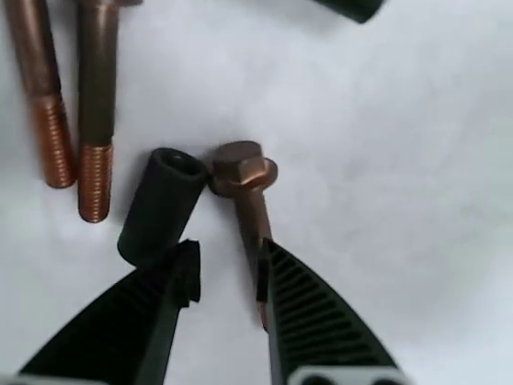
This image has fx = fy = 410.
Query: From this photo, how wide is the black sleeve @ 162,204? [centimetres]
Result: About 1.9 centimetres
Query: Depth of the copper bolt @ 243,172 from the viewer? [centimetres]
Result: About 12.7 centimetres
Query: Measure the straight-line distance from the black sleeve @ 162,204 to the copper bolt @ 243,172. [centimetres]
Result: About 2.6 centimetres
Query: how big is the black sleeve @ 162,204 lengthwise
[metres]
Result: About 0.041 metres
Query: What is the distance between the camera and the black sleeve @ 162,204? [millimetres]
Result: About 125 millimetres
